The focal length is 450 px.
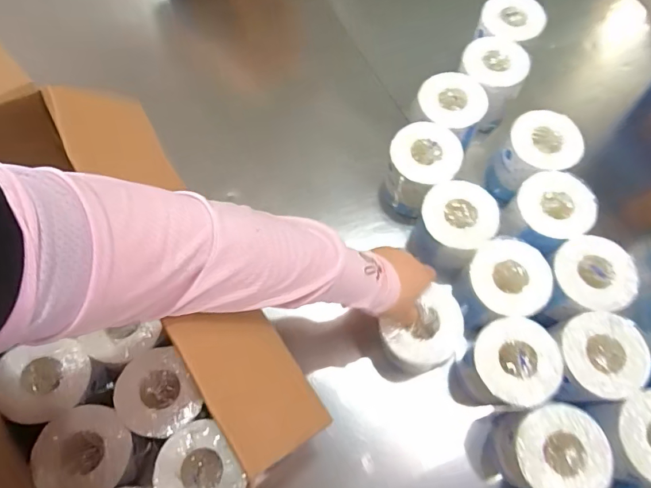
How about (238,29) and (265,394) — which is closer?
(265,394)

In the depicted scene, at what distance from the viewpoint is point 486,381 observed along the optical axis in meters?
0.513

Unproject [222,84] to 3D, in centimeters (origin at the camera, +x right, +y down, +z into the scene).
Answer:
(-26.8, -41.4, 115.7)

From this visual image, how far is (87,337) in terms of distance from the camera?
533mm

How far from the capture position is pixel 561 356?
515mm

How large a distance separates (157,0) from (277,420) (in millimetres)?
1027

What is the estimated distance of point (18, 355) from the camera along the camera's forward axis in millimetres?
521

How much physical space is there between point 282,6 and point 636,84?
73.4cm

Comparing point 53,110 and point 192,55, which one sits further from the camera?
point 192,55

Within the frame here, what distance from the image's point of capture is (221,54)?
1.111 meters

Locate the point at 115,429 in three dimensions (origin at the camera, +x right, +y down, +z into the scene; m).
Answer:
(-0.234, 0.206, 0.497)

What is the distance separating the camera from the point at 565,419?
1.610 feet

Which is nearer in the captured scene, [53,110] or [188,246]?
[188,246]

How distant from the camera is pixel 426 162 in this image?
623 millimetres

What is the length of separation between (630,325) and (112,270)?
56.3cm

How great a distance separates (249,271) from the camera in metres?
0.339

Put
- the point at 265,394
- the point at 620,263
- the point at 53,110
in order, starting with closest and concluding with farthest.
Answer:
the point at 265,394
the point at 53,110
the point at 620,263

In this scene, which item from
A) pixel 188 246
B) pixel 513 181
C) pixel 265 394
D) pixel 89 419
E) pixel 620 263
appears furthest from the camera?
pixel 513 181

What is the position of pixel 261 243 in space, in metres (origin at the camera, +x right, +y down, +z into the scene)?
(-0.049, -0.001, 0.337)

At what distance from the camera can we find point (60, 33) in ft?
3.508

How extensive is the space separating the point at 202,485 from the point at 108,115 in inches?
15.79

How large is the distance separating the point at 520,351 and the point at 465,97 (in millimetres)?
375

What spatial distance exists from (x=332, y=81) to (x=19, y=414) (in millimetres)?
928
